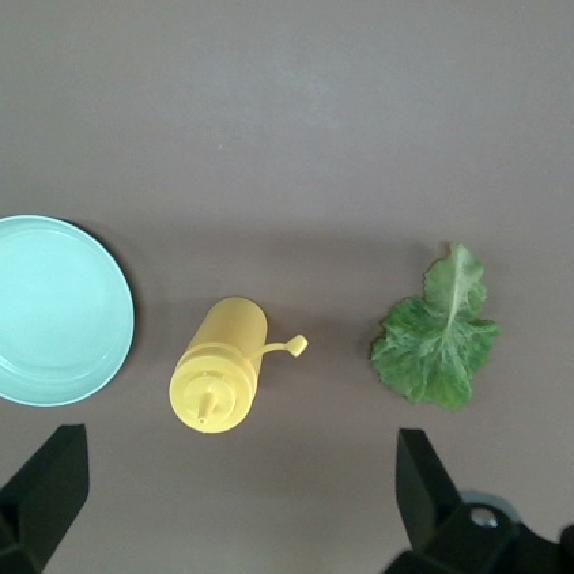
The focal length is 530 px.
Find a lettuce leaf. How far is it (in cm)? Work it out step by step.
Pixel: (434, 343)
Edge pixels: (407, 398), (475, 260)
Apparent size = sqrt((475 - 407)^2 + (398 - 260)^2) = 154 px
Real size ≈ 15.8 cm
Depth = focal length * real size / apparent size = 530 * 15.8 / 154 = 54.4 cm
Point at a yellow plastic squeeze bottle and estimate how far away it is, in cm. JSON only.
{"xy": [214, 384], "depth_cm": 36.1}
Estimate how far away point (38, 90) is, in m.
0.51
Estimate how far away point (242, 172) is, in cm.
51.6
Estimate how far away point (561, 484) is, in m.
0.56
